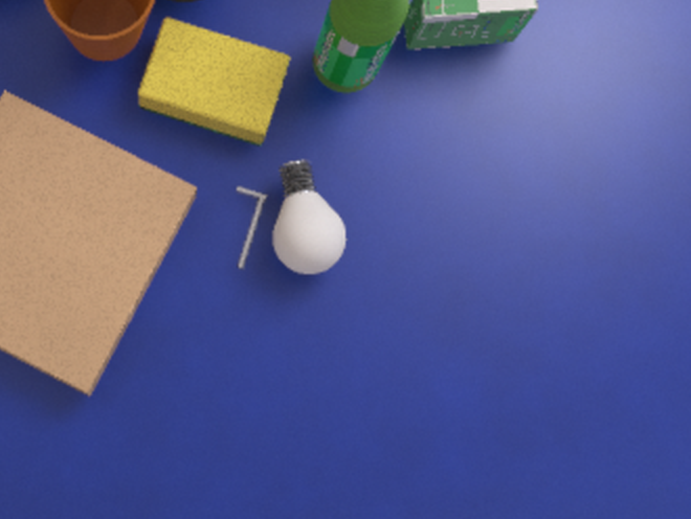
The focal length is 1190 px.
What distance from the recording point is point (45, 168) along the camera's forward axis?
0.896 meters

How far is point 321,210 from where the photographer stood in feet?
2.968

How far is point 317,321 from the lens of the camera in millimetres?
938

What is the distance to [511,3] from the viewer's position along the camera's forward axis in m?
0.937

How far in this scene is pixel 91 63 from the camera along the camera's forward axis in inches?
37.42

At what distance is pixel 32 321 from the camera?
873 mm

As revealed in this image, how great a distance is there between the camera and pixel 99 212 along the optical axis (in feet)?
2.940

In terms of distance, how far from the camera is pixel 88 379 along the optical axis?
0.871 m

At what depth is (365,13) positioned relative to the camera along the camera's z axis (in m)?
0.843
